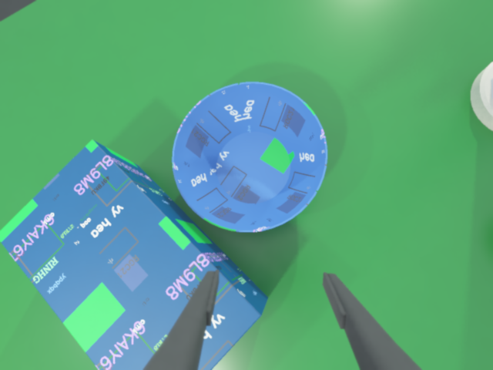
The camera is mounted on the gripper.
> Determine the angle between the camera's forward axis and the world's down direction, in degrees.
14
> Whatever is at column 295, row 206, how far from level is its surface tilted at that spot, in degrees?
61
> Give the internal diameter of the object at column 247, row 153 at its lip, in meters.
0.15
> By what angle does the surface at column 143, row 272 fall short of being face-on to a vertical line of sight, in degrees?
0
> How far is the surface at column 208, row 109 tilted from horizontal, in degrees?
62
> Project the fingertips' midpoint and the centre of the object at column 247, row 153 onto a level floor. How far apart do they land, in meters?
0.11
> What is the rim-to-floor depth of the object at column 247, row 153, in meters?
0.05
